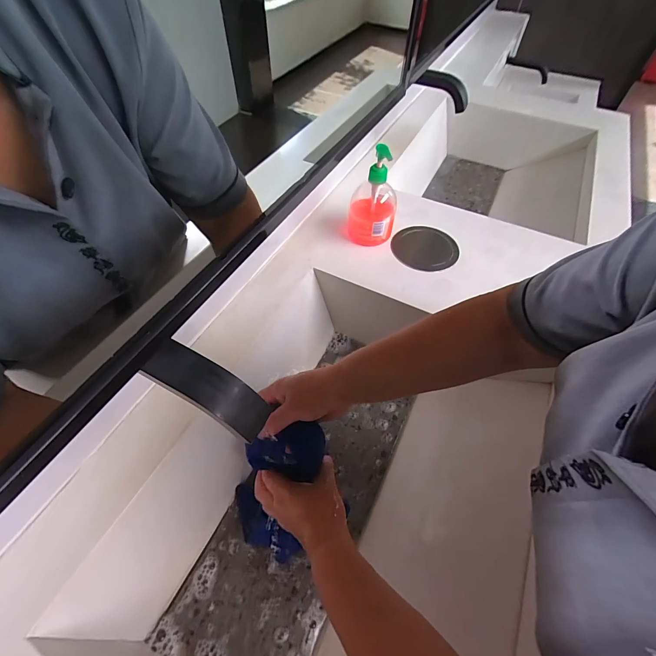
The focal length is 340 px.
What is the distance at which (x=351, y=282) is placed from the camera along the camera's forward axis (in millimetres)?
586

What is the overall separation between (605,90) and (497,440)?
69.16 inches

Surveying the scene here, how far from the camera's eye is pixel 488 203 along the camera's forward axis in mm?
1014

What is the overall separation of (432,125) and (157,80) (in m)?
0.862

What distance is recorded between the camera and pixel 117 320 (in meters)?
0.510

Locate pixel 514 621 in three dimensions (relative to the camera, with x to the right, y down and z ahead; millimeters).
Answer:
(209, 330, 378)

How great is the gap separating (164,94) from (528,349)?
1.428ft

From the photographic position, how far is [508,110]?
102.9 centimetres

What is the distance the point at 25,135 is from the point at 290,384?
1.022 feet

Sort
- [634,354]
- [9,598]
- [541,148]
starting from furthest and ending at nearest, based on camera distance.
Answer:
1. [541,148]
2. [9,598]
3. [634,354]

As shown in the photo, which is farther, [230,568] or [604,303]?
[230,568]

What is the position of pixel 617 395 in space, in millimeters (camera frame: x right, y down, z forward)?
(182, 42, 211)

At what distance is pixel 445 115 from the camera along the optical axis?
957mm

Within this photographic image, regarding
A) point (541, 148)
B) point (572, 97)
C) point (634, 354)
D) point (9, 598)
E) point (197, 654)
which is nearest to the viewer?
point (634, 354)

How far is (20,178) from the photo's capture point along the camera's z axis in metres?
0.284

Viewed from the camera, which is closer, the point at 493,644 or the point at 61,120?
the point at 61,120

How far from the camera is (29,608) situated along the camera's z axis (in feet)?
1.071

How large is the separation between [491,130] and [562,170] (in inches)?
9.78

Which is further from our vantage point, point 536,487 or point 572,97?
point 572,97

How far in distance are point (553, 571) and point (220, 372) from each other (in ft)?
0.946

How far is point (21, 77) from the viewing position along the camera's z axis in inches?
9.34

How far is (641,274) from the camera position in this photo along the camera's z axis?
22.7 centimetres

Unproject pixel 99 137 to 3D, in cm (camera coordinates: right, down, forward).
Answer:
(-20.5, -17.1, 30.2)
